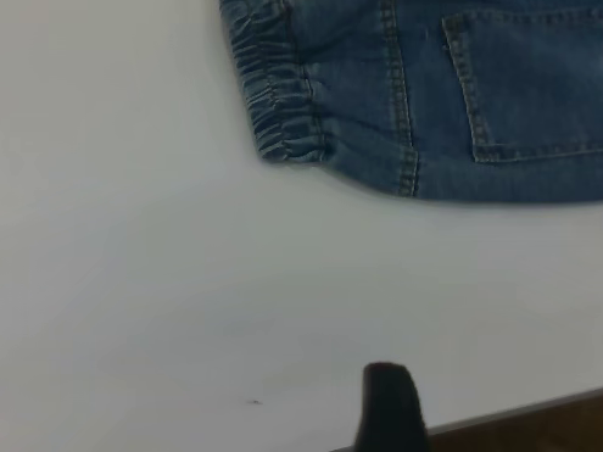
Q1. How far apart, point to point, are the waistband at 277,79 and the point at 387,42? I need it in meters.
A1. roughly 0.080m

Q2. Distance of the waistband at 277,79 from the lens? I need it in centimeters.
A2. roughly 48.6cm

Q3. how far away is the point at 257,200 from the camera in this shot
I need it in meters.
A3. roughly 0.472m

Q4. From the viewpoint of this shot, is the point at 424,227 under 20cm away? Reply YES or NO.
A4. NO

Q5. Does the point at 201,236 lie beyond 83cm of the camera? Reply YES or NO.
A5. NO

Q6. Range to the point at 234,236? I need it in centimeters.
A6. roughly 45.8cm

